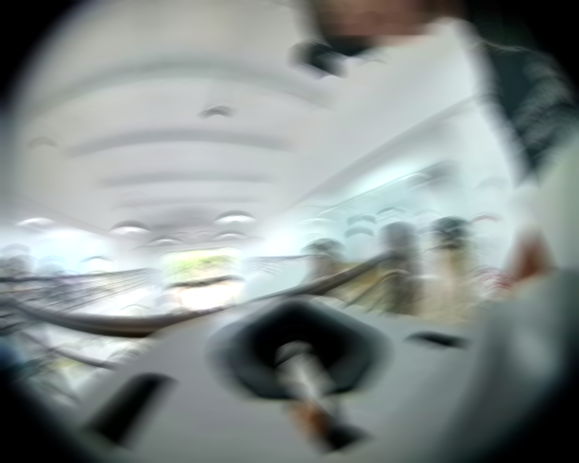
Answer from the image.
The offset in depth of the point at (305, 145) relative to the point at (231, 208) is -3.33 m.
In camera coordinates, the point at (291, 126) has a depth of 2.74 m.
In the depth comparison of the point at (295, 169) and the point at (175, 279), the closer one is the point at (295, 169).
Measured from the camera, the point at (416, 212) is 2.52 m away.
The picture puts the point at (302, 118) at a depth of 2.52 m.
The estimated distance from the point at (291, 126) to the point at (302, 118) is 0.33 m.
